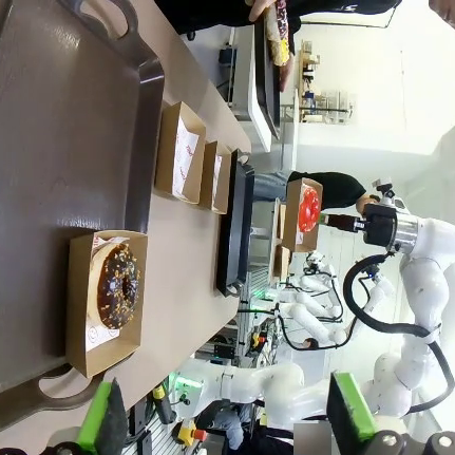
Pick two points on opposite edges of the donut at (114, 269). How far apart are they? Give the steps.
Physical size ≈ 9.0 cm
Opposite edges: (111, 328), (116, 244)
Size in the image = √((116 - 111)² + (328 - 244)²) = 84 px
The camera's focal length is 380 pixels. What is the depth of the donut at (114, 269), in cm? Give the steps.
Depth = focal length × physical size / size in the image = 380 × 9.0 / 84 = 40.7 cm
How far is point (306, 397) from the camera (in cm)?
102.9
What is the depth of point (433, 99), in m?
4.033
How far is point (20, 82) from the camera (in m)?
0.253
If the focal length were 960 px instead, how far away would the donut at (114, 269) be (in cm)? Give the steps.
Depth = focal length × physical size / size in the image = 960 × 9.0 / 84 = 102.9 cm
